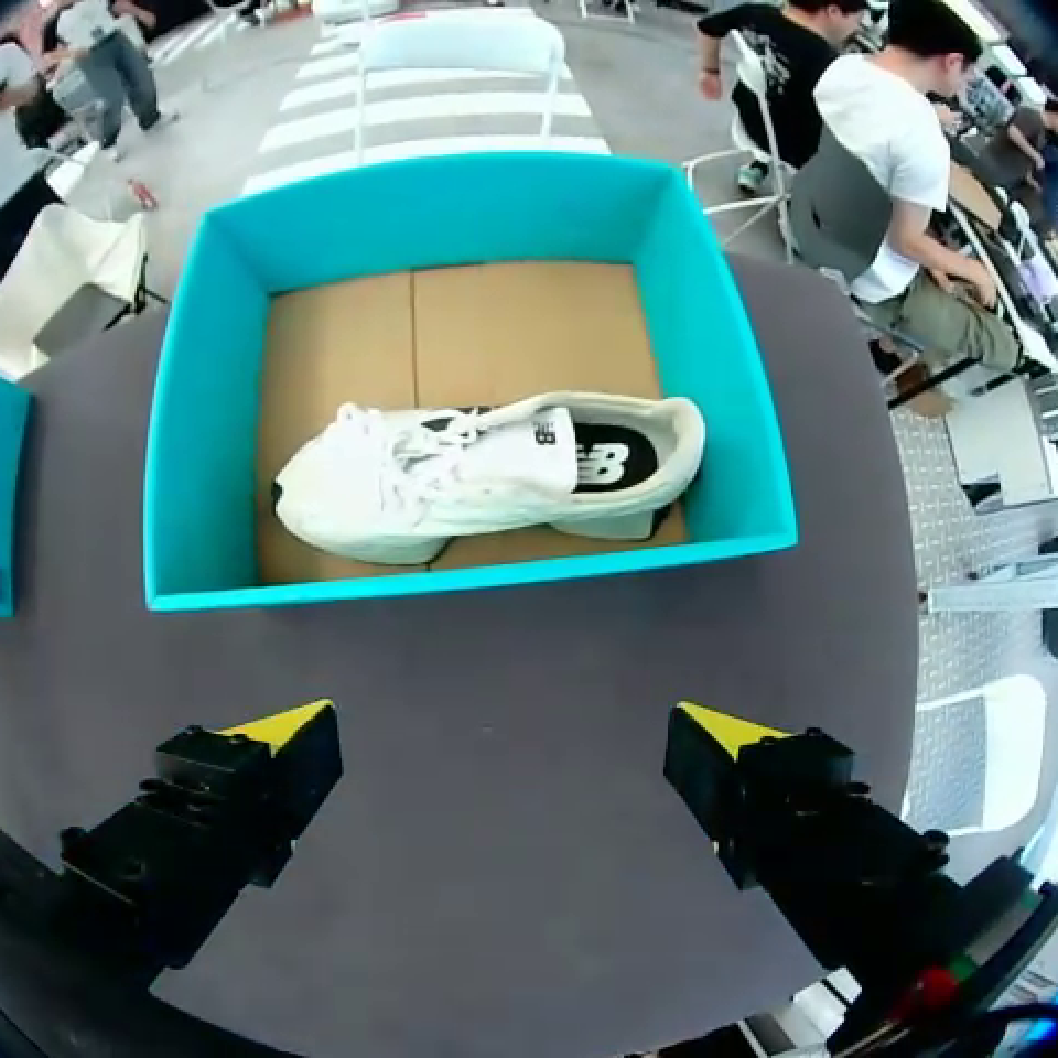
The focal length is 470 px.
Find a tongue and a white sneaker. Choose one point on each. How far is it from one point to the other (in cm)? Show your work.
Tongue: pixel (534, 450), depth ≈ 25.7 cm
White sneaker: pixel (382, 486), depth ≈ 27.1 cm
Gap in the image plane ≈ 9.2 cm
Depth gap = 27.1 − 25.7 = 1.4 cm
Total distance = √(gap in the image plane² + depth gap²) = √(9.2² + 1.4²) = 9.3 cm
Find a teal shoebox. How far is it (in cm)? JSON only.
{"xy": [452, 210], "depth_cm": 30.1}
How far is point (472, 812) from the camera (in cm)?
33.3
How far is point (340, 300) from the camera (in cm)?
36.6
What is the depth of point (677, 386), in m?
0.343
